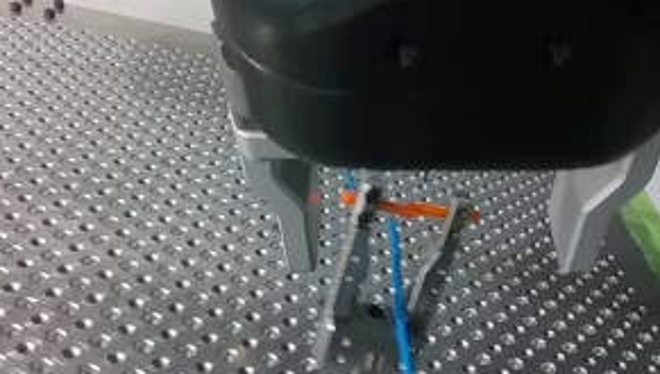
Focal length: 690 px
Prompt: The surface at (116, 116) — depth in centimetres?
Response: 54.0 centimeters.

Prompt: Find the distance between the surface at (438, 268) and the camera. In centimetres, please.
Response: 19.1 centimeters.

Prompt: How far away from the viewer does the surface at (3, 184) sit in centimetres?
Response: 43.5 centimeters.

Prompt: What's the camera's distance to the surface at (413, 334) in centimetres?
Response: 20.3 centimeters.

